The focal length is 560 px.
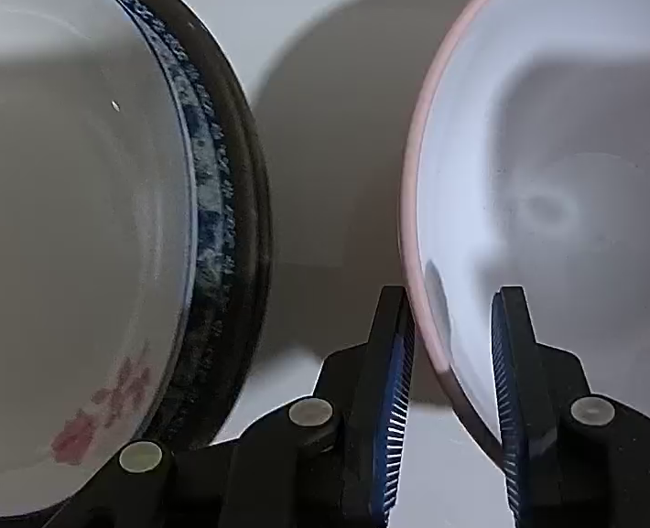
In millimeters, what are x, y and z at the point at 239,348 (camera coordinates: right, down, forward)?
(-25, 24, 160)

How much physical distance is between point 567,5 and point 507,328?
0.287 feet

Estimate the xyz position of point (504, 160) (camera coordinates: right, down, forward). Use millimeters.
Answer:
(55, -31, 164)

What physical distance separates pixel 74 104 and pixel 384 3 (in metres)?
0.117

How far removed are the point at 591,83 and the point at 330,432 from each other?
135mm

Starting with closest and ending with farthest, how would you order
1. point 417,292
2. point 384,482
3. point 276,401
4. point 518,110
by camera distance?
point 384,482 < point 417,292 < point 518,110 < point 276,401

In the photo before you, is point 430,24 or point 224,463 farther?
point 430,24

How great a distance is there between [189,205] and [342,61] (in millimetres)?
78

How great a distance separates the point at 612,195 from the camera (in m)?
0.171

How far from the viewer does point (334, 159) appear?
0.186 m

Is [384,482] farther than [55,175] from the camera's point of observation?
No

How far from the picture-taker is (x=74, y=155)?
0.571 feet

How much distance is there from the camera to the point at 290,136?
18.6cm

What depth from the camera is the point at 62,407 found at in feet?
0.553

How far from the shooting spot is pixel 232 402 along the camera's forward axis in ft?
0.532

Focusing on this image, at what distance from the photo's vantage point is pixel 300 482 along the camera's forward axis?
0.075 m

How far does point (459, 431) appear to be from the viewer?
0.598 feet

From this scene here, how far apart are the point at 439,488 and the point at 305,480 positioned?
12.2 cm

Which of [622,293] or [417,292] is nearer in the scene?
[417,292]

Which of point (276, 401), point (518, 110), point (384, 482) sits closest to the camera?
point (384, 482)

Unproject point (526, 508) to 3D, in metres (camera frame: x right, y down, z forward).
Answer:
(0.025, 0.034, 0.068)

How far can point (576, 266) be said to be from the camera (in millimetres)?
172

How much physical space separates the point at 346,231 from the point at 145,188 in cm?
6.7
